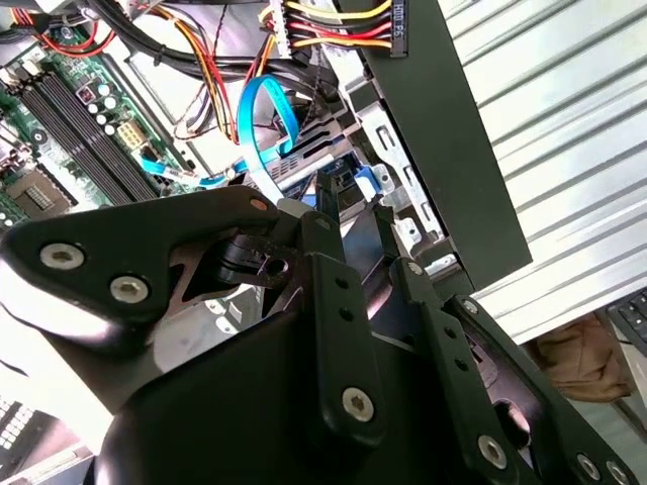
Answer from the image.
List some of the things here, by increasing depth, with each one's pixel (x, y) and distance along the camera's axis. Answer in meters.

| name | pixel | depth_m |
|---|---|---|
| black power connector | [400, 42] | 0.152 |
| blue flat cable | [255, 162] | 0.192 |
| blue flat cable | [186, 178] | 0.294 |
| black RAM module | [53, 103] | 0.308 |
| green motherboard | [72, 138] | 0.319 |
| black keyboard | [629, 314] | 0.540 |
| brown fabric bag | [579, 358] | 0.785 |

